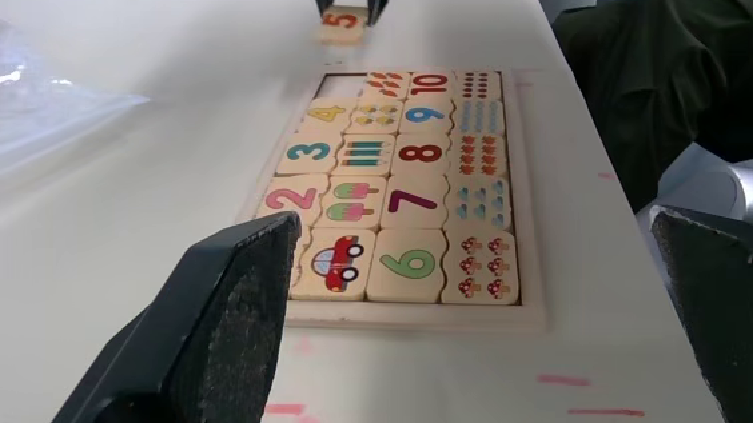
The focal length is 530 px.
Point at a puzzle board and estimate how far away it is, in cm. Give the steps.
Pixel: (402, 172)
Edge pixels: (247, 203), (530, 200)
Span in pixels = sqrt((530 - 247)^2 + (203 - 200)^2) = 283 px
Real span ≈ 12.6 cm
Distance = focal length * real span / span in pixels = 530 * 12.6 / 283 = 23.6 cm
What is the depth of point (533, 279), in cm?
19.6
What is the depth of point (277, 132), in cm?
28.8
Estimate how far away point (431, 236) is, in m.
0.212
